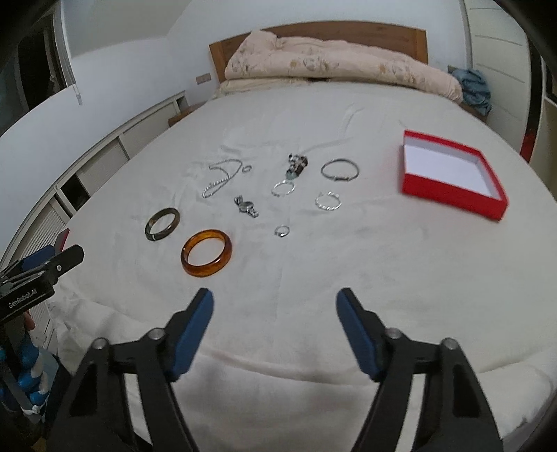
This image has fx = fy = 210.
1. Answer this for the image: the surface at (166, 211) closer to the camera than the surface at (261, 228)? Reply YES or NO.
NO
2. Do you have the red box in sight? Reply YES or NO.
YES
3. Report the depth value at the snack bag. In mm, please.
I can't spot any snack bag.
